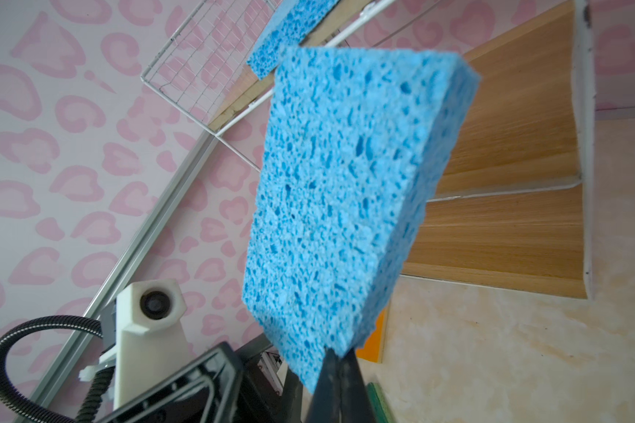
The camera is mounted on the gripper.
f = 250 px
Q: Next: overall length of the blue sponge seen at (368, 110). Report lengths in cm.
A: Around 11.7 centimeters.
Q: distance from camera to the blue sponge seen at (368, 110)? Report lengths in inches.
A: Around 2.8 inches.
